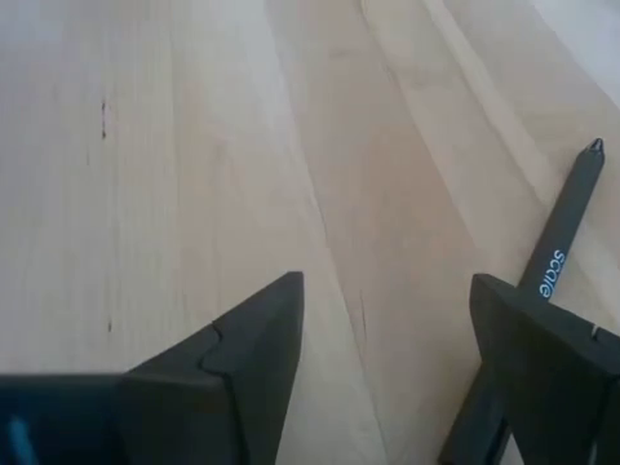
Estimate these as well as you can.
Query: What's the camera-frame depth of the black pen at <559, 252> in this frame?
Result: 13.1 cm
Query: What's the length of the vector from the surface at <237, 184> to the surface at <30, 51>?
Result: 12.4 cm
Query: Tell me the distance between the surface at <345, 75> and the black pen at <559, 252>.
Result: 11.6 cm
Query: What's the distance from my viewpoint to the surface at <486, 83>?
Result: 18.5 cm
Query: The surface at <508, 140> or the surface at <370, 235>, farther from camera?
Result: The surface at <508, 140>
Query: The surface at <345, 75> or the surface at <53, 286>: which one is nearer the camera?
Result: The surface at <53, 286>
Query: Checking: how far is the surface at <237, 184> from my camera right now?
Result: 15.5 cm
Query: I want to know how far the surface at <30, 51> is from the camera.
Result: 19.8 cm
